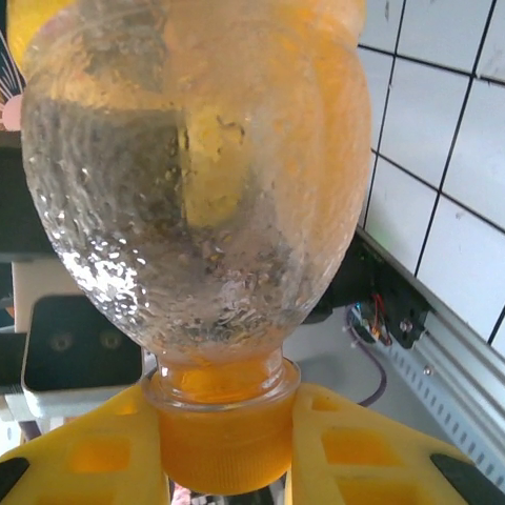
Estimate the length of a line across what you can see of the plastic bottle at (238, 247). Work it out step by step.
Real size ~ 5.5 cm
Edge pixels: (54, 247), (346, 247)
Apparent size = 346 - 54 = 292 px
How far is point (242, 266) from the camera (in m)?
0.071
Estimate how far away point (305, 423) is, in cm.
7.2
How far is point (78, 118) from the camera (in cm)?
6.6
